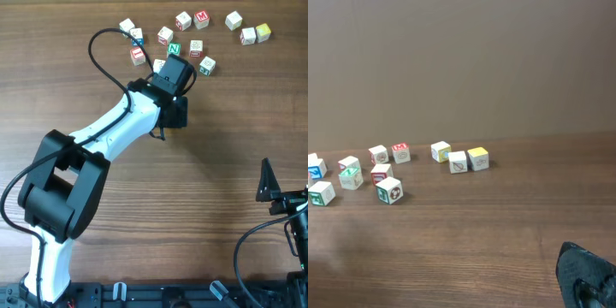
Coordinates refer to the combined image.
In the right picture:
The gap between the jaw tips and the cubes at (351, 176) is about 41.9 cm.
